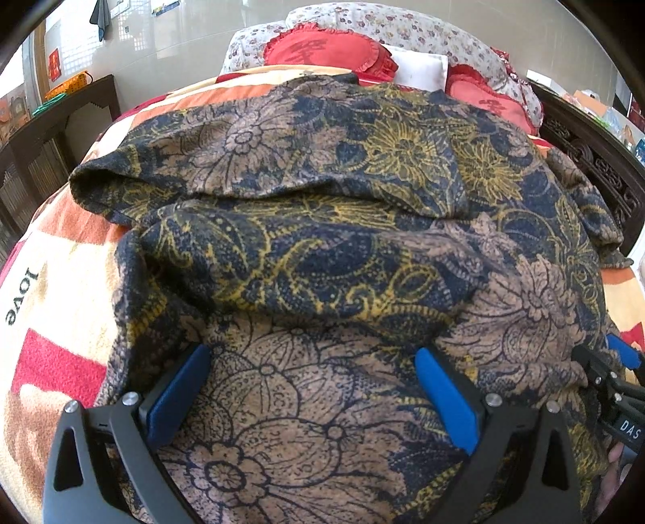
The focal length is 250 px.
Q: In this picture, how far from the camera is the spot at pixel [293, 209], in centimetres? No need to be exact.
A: 14 centimetres.
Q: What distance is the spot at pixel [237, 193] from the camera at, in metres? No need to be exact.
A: 0.14 metres.
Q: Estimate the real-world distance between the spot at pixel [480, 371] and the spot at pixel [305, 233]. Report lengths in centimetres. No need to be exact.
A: 10 centimetres.
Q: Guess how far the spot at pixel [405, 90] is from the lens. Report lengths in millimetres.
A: 213 millimetres.
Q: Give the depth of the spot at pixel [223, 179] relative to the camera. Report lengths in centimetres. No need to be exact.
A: 15 centimetres.
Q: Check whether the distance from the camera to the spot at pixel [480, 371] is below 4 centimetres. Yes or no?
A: No.
